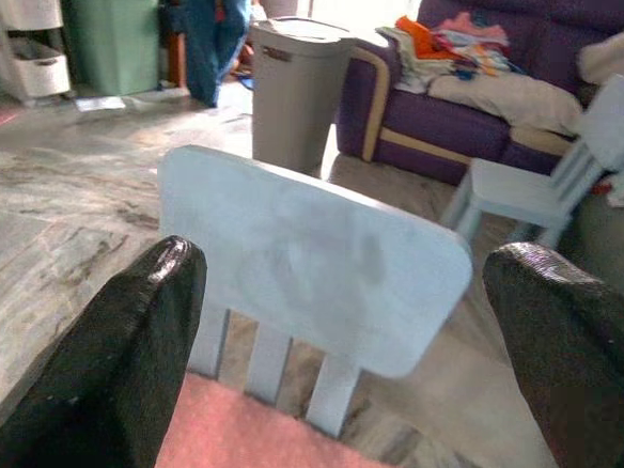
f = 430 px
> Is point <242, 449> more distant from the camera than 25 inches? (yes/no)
no
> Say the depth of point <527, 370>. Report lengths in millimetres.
88 millimetres
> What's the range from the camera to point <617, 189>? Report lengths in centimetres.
108.7 centimetres
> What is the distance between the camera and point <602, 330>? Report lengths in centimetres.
6.6 centimetres
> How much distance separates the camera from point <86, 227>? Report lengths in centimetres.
132.1 centimetres
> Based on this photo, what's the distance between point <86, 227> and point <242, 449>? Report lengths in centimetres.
105.7 centimetres
